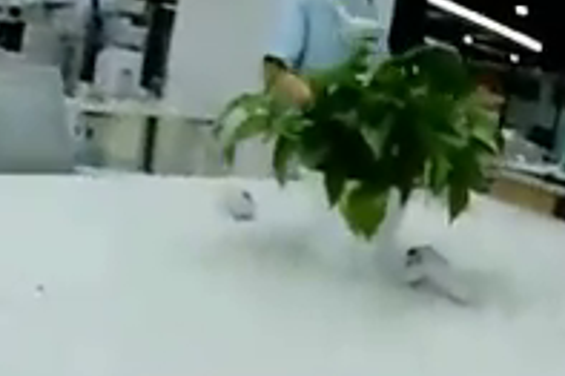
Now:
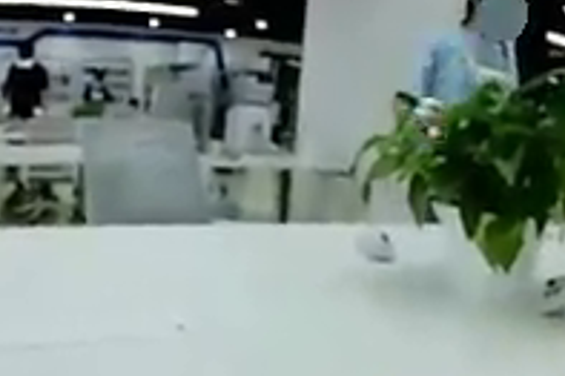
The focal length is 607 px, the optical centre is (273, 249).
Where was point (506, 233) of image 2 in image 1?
[369, 201]
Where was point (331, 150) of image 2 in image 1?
[199, 100]
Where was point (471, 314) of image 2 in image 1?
[331, 281]
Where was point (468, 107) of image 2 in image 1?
[339, 73]
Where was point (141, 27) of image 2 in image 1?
out of view
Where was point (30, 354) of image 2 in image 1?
out of view
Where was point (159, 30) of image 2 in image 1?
out of view
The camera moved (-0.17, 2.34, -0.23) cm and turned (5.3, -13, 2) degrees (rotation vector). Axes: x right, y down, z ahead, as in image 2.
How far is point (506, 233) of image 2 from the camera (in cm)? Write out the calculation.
In image 1: (369, 201)
Lens distortion: too large to triangulate
Estimated depth ≈ 75.1 cm
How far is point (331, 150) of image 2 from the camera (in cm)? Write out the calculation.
In image 1: (199, 100)
Lens distortion: small
Without the rotation = (199, 100) rotated by (-5.3, 13, -2) degrees = (333, 159)
Disparity in y = 159 - 150 = 9 px, too small to triangulate
Estimated depth ≈ 368.4 cm
